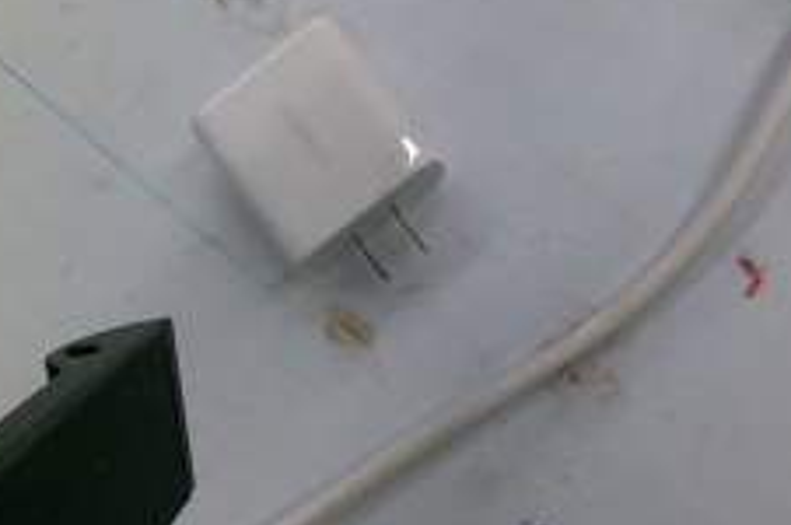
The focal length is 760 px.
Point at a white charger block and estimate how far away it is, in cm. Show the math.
Position in the image: (313, 138)
Opposite edges: (257, 72), (377, 227)
Apparent size = √((377 - 257)² + (227 - 72)²) = 196 px
Actual size ≈ 4.9 cm
Distance from the camera = focal length · actual size / apparent size = 760 · 4.9 / 196 = 19.0 cm
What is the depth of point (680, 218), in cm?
21.1
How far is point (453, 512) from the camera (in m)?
0.214
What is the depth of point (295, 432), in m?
0.218
